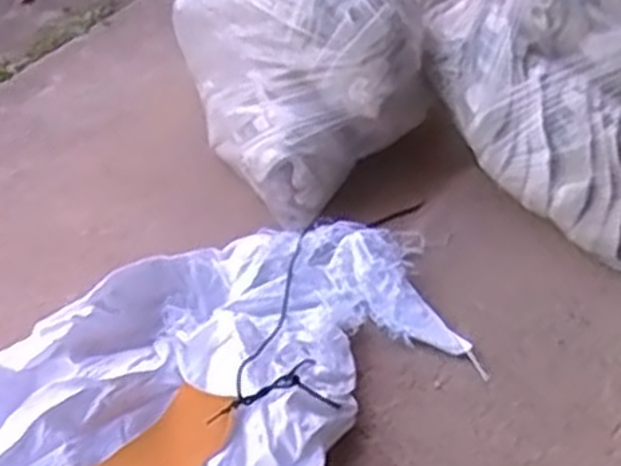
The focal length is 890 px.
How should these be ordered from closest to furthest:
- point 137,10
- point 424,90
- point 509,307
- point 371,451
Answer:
point 371,451 < point 509,307 < point 424,90 < point 137,10

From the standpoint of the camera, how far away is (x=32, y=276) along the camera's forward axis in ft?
3.870

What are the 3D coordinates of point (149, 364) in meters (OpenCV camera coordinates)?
(-0.184, 0.151, 1.003)

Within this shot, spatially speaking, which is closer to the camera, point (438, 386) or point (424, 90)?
point (438, 386)

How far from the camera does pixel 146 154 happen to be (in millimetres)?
1368

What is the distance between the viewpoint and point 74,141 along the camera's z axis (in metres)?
1.413

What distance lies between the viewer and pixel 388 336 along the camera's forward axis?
1.058 m

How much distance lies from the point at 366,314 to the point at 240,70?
430mm

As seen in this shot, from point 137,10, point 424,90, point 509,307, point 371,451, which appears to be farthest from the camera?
point 137,10

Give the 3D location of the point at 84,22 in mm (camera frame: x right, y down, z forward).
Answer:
(-444, -414, 1752)

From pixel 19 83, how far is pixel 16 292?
558 mm

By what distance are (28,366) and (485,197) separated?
2.134 ft

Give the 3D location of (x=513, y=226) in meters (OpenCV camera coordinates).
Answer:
(0.265, -0.006, 1.218)

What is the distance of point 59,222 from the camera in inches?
49.49

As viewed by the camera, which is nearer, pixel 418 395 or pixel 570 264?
pixel 418 395

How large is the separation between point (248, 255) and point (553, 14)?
50.3 centimetres

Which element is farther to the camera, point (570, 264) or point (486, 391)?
point (570, 264)

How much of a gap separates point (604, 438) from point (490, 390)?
4.95 inches

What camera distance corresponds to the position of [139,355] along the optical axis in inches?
39.91

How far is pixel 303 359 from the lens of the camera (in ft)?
3.171

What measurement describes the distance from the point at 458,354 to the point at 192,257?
0.349 metres

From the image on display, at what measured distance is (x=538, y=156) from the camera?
3.801 feet

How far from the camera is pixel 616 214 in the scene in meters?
1.124
